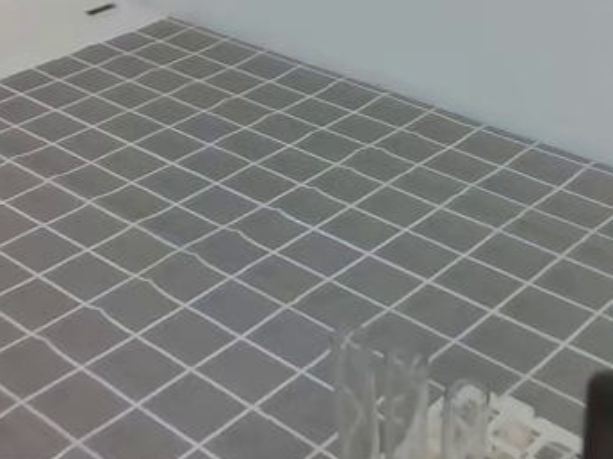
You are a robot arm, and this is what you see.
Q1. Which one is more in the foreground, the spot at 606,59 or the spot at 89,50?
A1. The spot at 606,59

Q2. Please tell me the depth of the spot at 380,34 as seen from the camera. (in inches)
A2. 35.4 inches

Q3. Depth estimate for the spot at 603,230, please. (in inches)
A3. 28.4 inches

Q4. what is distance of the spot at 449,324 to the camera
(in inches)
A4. 24.9 inches

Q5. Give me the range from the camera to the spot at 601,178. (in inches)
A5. 30.9 inches

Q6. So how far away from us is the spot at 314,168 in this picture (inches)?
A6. 31.5 inches

